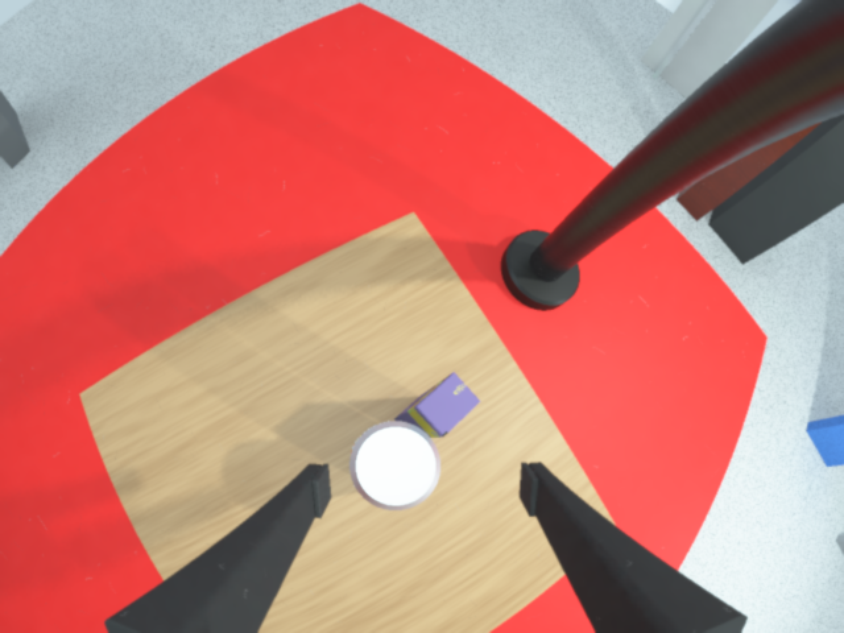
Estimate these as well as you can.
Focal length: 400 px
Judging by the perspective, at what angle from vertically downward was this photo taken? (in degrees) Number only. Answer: 21
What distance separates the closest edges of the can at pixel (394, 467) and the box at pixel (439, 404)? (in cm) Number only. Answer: 0.6
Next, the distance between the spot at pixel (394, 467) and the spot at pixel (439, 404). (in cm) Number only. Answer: 4.7
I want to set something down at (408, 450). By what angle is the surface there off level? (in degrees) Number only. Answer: 0
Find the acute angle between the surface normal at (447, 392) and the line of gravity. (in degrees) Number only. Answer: 1
